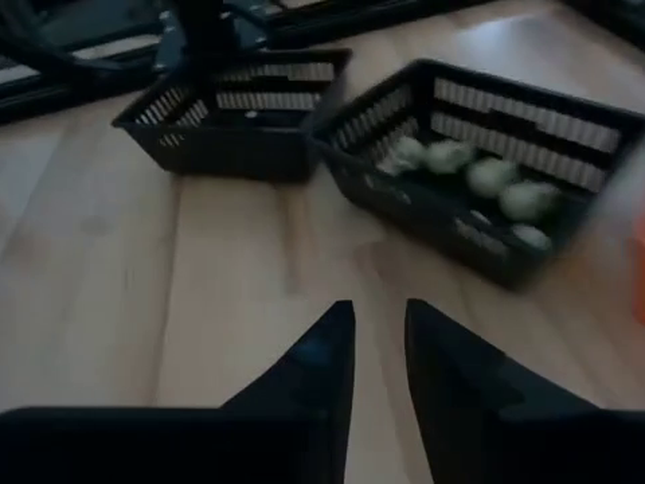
the spot at pixel (359, 262) or the spot at pixel (609, 66) nearer to camera
=> I'd say the spot at pixel (359, 262).
the black tray at (479, 149) or the spot at pixel (622, 71) nearer to camera
=> I'd say the black tray at (479, 149).
Quick check: how far is the black tray at (479, 149) from the spot at pixel (622, 71)?
=> Looks like 0.163 m.
How far is the spot at pixel (375, 194) away from the spot at pixel (359, 262)?
=> Around 0.041 m, point to point.
Find the depth of the spot at pixel (375, 194).
=> It's 0.252 m away.
Does the spot at pixel (363, 214) sit beyond the 0.1 m mark from the camera? (Y/N)
=> Y.
